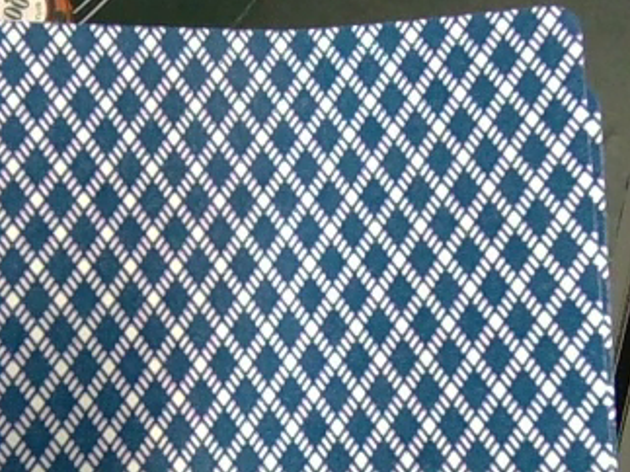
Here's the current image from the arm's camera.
Measure how far the surface at (387,283) and the surface at (621,59) are from each other. A rough figure will do. 0.25 m.
Report the depth value at the surface at (619,285). A rough figure will do. 0.27 m.
Does the surface at (621,59) appear deeper in the image than the surface at (387,283)? Yes.
The surface at (227,229) — depth? A rough figure will do. 0.07 m.
Quick check: how far is the surface at (521,373) from the surface at (227,229)? A rough figure will do. 0.03 m.
What is the depth value of the surface at (476,365)? A rough figure will do. 0.07 m.
